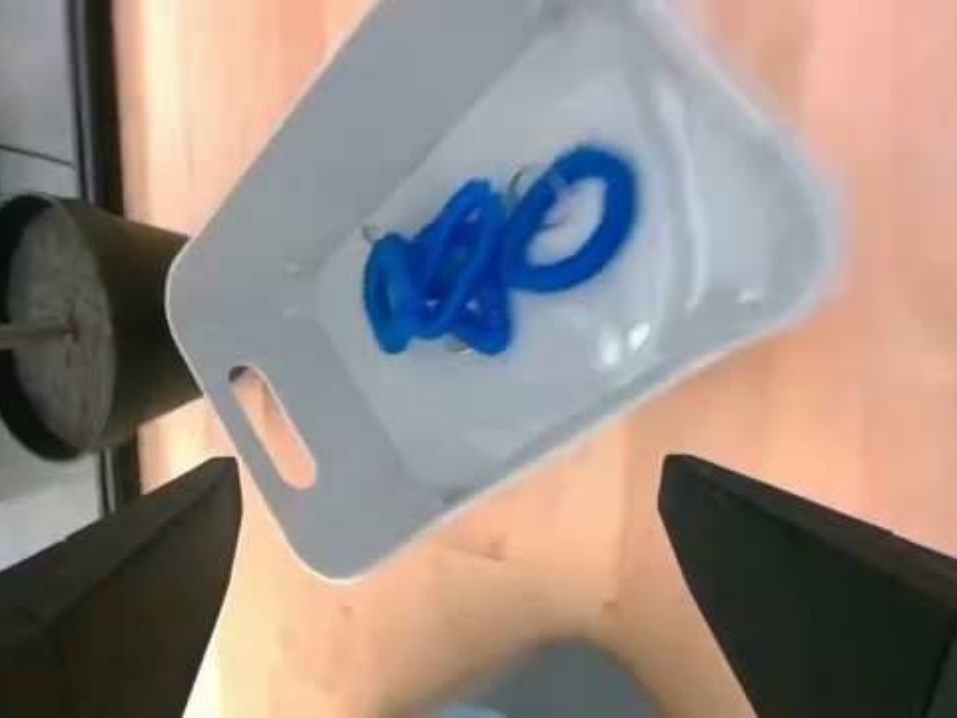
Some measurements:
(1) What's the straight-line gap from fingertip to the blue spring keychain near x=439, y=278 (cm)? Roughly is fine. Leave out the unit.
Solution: 15
